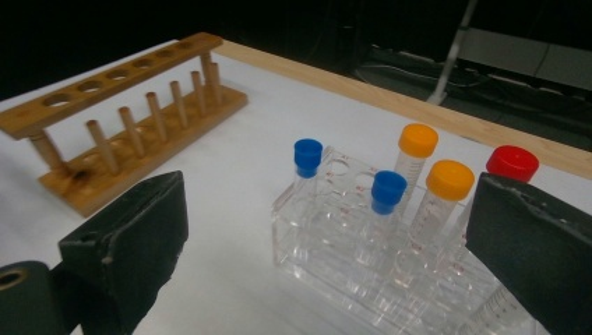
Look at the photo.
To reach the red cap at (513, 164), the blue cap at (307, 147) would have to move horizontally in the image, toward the right.
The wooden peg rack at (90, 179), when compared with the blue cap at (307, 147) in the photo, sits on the left.
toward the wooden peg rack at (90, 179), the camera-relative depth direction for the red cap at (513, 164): farther
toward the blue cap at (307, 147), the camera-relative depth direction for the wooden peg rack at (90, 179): closer
